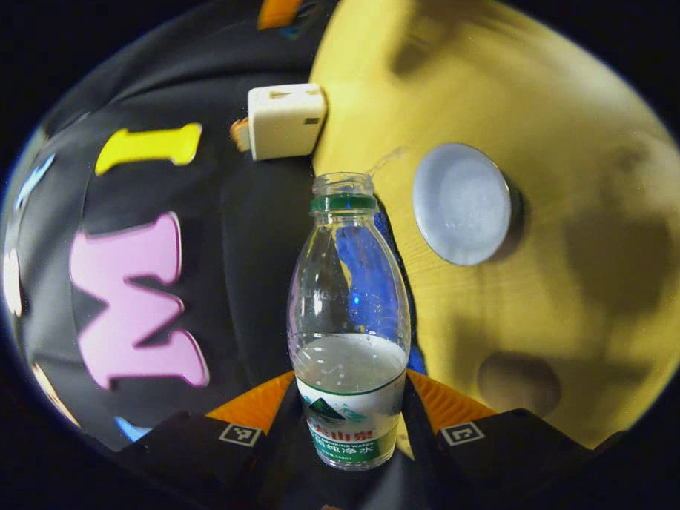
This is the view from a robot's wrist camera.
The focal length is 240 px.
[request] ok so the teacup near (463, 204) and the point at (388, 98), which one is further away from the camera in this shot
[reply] Looks like the point at (388, 98).
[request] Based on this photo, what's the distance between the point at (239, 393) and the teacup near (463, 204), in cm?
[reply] Close to 44.3 cm.
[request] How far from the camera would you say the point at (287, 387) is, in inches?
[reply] 4.2 in or so.
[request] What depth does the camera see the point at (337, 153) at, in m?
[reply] About 0.423 m from the camera.
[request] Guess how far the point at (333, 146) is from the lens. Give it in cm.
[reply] It's 43.6 cm away.
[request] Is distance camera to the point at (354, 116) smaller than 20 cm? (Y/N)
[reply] N
